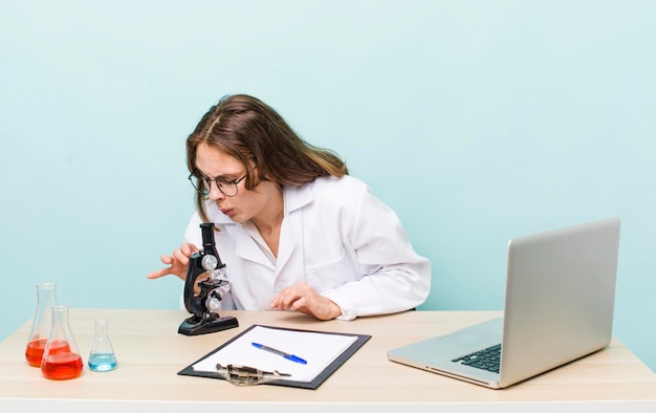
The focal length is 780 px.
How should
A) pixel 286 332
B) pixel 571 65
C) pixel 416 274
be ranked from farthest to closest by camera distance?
pixel 571 65 → pixel 416 274 → pixel 286 332

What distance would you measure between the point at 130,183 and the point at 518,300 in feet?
5.67

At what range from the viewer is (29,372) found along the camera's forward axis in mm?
1541

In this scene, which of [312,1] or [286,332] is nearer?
[286,332]

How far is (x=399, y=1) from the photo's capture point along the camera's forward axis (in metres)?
2.58

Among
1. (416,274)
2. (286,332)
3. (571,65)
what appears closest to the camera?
(286,332)

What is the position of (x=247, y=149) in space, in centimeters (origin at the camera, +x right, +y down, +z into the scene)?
(-22, -15, 210)

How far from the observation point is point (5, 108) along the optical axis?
2.72 meters

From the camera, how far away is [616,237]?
1.59m

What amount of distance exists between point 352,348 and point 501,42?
4.46 feet

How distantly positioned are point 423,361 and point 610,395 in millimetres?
348

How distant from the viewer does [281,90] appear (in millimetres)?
2656

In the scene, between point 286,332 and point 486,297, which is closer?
point 286,332

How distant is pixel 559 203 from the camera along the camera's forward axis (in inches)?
105

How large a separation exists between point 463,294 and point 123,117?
4.41 ft

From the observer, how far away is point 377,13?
102 inches

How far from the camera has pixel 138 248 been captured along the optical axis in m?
2.79

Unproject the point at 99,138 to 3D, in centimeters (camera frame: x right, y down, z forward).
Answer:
(-80, -24, 272)

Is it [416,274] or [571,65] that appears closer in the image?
[416,274]

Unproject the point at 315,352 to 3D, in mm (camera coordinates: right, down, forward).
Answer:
(-25, 306, 1629)

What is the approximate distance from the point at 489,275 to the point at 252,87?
1055 millimetres

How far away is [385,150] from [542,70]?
0.59 m

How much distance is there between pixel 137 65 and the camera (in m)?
2.67
